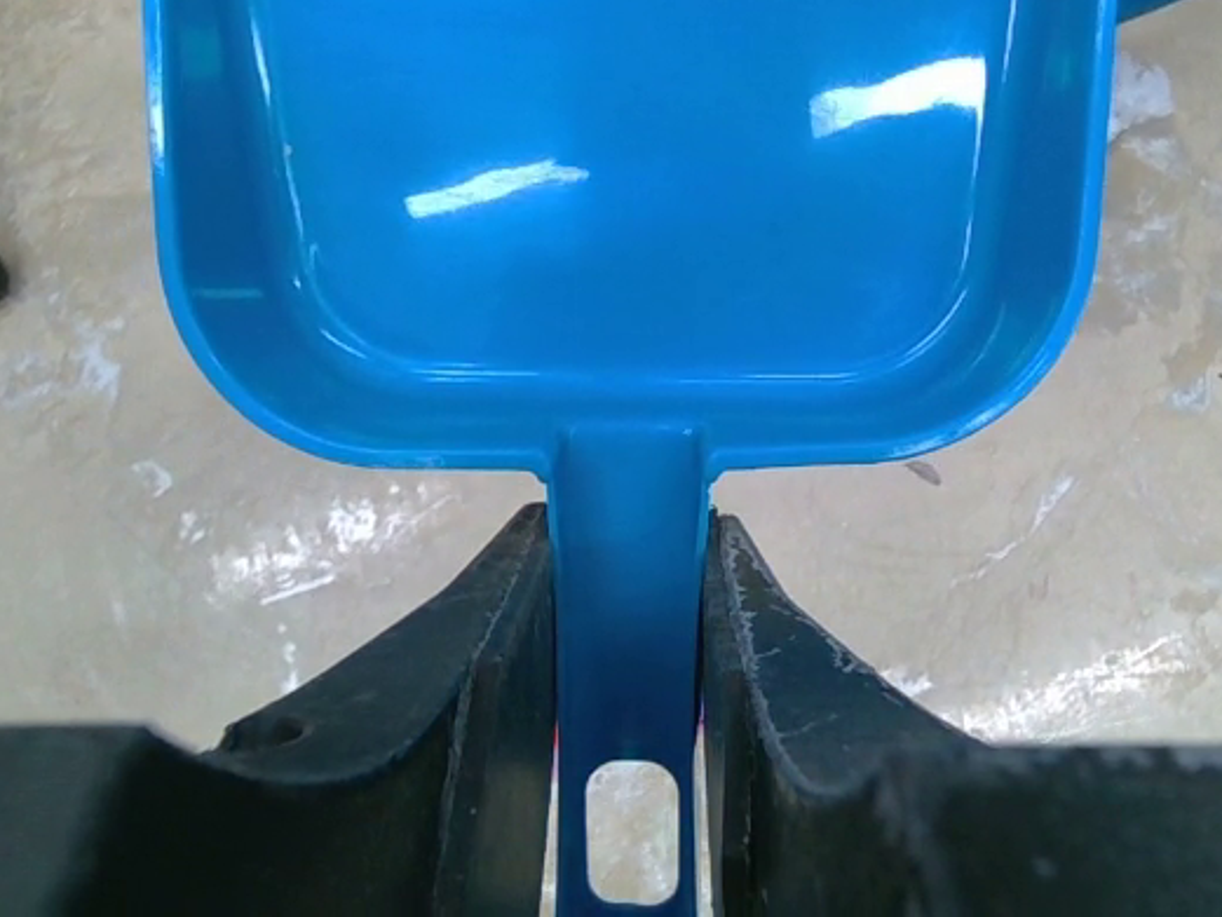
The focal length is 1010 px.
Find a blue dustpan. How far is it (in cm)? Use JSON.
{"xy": [625, 66], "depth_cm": 13.7}
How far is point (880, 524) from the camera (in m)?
0.37
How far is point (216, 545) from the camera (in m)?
0.35
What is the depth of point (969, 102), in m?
0.14
